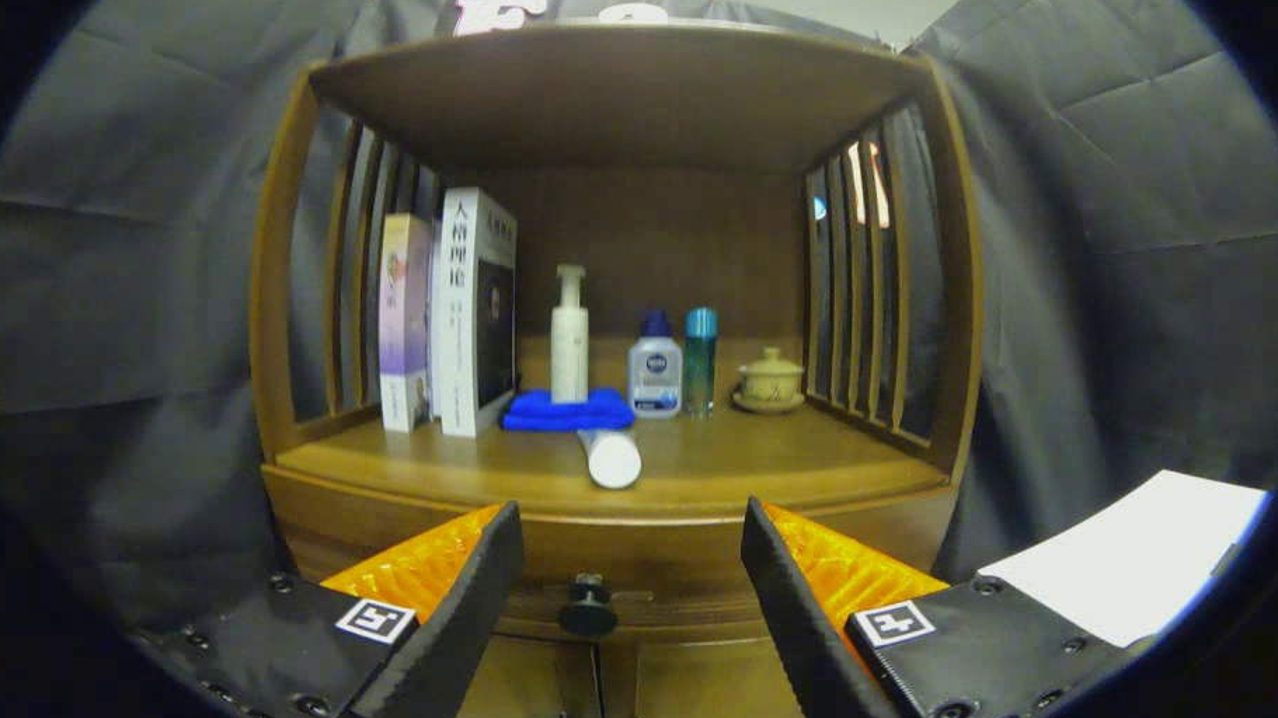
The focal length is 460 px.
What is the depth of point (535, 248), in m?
0.592
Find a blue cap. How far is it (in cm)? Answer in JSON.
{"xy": [699, 321], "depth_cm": 51.1}
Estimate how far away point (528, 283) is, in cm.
59.2
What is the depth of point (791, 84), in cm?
35.6
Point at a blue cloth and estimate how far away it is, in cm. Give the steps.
Pixel: (599, 412)
Endpoints: (506, 411), (630, 409)
Apparent size = sqrt((630 - 506)**2 + (411 - 409)**2) = 124 px
Actual size ~ 12.6 cm
Depth = focal length * actual size / apparent size = 460 * 12.6 / 124 = 46.7 cm
